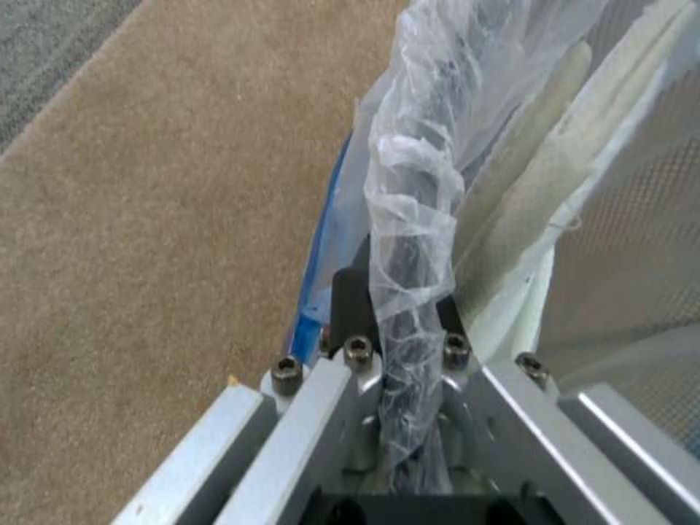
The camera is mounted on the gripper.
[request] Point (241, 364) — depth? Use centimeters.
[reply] 31.8 centimeters
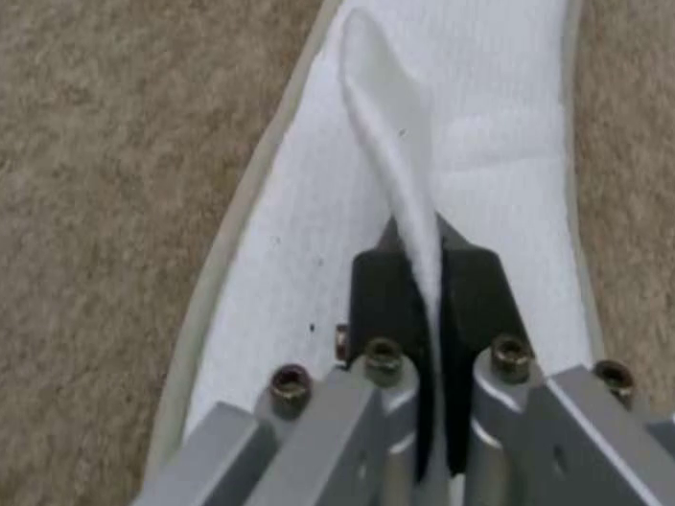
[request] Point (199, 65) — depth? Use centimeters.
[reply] 15.2 centimeters
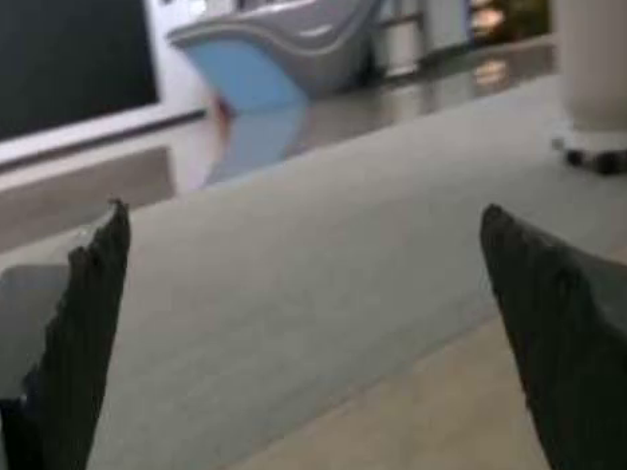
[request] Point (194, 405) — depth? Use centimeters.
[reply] 113.1 centimeters
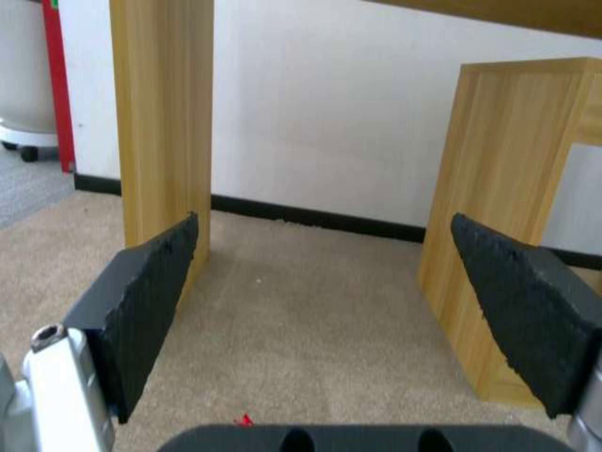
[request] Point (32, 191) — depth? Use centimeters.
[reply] 107.5 centimeters
